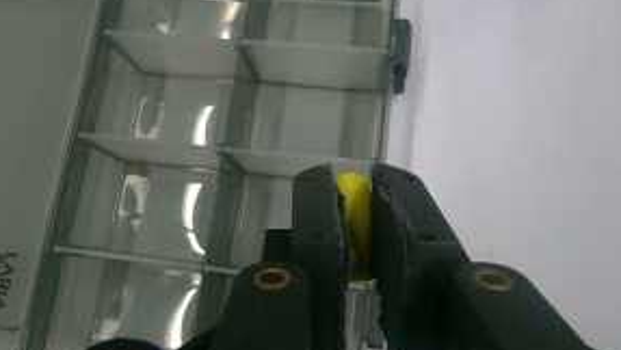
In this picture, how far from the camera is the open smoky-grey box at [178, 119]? 24.2 centimetres from the camera.
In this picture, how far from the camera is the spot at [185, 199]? 23.2 centimetres from the camera.
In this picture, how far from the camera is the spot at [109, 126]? 23.3 centimetres from the camera.
